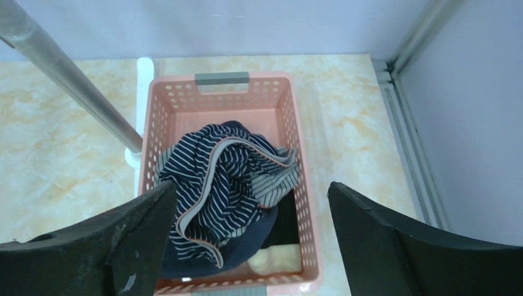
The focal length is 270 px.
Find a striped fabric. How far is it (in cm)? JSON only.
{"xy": [233, 174], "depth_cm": 30.0}
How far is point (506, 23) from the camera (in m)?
0.34
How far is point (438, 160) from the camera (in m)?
0.47
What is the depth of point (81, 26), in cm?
44.3
